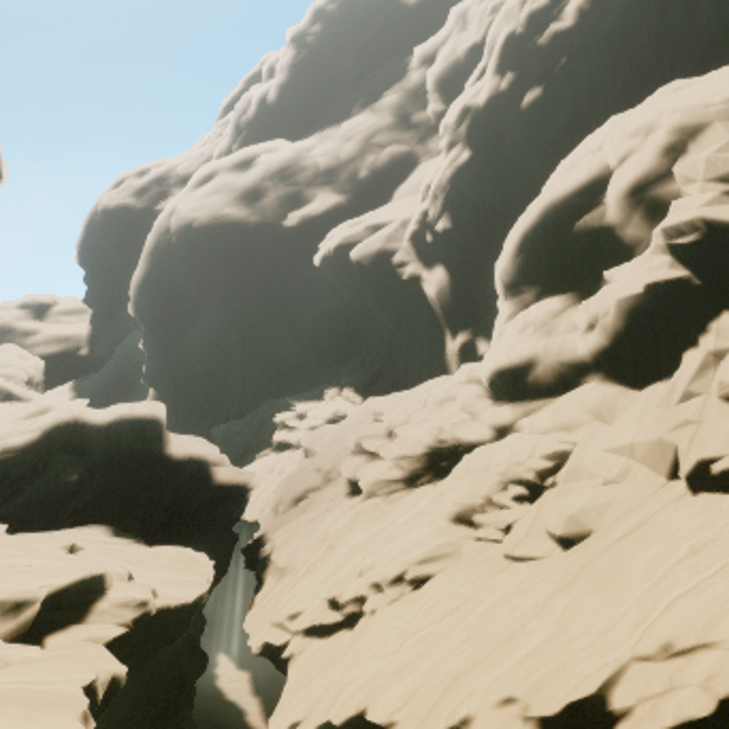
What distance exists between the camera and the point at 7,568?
17.5 meters

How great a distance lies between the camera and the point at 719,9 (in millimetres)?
33093

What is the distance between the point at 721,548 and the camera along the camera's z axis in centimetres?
1174

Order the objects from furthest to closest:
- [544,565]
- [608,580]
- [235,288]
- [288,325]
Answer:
[235,288], [288,325], [544,565], [608,580]

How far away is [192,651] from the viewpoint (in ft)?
85.3

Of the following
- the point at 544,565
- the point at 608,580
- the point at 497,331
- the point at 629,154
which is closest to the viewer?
the point at 608,580

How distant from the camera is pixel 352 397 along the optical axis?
169ft

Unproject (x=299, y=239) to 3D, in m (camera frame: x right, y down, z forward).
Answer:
(-5.80, -12.11, 65.66)

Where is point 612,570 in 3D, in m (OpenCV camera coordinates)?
(4.99, 4.04, 13.58)

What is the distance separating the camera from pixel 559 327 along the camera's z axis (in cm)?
2385

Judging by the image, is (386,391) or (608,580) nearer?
(608,580)

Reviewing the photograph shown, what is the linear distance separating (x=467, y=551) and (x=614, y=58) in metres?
30.4

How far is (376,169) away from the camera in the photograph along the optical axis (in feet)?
219

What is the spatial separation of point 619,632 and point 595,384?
1133cm

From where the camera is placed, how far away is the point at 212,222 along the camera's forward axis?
72307mm

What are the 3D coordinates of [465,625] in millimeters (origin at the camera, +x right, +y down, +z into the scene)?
(2298, 5488, 15351)

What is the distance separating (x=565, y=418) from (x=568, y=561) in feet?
23.3

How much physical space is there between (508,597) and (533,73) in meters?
36.3

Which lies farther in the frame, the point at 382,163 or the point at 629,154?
the point at 382,163

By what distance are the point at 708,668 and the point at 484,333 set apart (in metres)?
34.4

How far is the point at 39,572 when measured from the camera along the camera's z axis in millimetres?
17041

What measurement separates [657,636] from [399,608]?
9.68m

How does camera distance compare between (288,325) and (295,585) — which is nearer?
(295,585)
